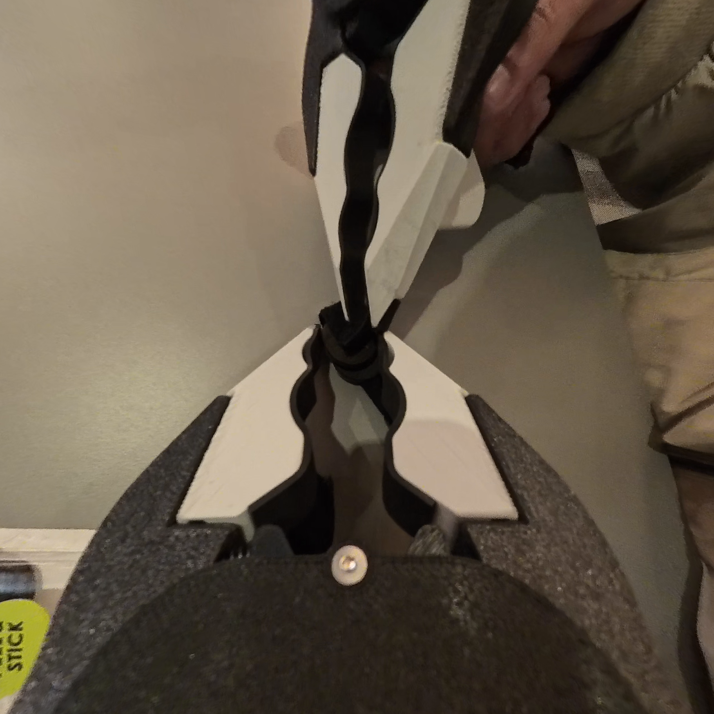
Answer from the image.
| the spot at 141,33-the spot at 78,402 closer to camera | spot at 78,402 |
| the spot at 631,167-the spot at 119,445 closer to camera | spot at 119,445 |
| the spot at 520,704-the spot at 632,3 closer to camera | spot at 520,704 |
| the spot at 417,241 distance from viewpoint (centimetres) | 11.1 |
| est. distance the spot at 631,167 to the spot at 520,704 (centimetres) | 26.8 |
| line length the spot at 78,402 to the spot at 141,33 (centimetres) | 20.1 |
